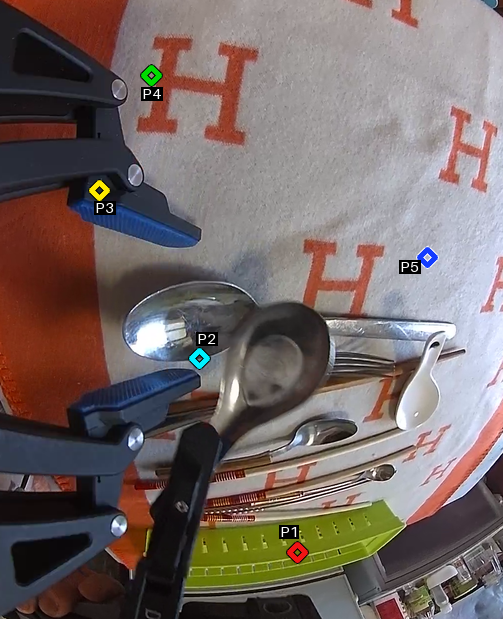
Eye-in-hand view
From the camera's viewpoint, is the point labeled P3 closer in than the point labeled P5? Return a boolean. True
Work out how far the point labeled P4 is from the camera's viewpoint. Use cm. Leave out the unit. 9.3
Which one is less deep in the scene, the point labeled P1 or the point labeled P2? point labeled P2
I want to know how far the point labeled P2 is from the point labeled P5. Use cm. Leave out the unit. 13.6
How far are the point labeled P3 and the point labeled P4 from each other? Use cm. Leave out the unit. 6.8
